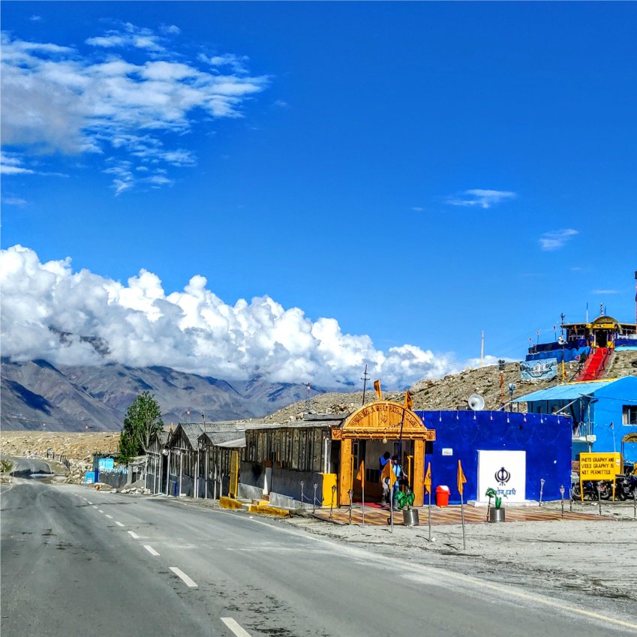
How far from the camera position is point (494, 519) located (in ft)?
93.9

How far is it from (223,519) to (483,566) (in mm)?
14292

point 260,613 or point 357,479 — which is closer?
point 260,613

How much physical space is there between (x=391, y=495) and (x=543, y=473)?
14.4 meters

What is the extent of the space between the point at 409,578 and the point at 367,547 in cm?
683

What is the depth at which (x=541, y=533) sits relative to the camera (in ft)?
83.8

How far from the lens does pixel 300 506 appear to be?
36.1 meters

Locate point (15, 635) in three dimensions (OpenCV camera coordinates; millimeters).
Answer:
(-3674, 3838, 9789)

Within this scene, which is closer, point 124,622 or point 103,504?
point 124,622

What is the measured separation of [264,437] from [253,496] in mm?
4139

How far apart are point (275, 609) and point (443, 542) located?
39.8 ft

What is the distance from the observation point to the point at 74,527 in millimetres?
25172

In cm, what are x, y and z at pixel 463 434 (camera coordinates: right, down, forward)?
(645, 518, 3597)

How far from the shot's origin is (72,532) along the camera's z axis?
76.2 ft

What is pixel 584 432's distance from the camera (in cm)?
5766

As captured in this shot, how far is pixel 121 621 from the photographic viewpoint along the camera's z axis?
10562 mm

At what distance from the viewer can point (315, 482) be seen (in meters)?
35.1

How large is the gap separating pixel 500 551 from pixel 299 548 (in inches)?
203

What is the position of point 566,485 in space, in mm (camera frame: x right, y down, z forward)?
(11766, 7951, 38375)

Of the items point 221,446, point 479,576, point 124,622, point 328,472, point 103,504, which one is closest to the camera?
point 124,622

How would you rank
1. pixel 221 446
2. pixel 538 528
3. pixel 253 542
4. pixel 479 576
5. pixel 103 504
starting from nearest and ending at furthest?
1. pixel 479 576
2. pixel 253 542
3. pixel 538 528
4. pixel 103 504
5. pixel 221 446

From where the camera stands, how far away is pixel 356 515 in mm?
30594

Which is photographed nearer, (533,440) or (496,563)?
(496,563)
